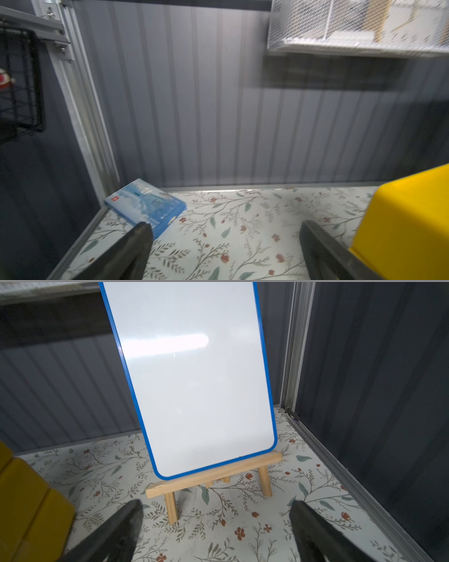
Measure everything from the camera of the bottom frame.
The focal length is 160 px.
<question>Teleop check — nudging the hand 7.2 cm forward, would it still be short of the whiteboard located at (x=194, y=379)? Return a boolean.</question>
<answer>True</answer>
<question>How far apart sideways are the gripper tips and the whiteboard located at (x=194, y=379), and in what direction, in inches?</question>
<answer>1.5 in to the left.</answer>
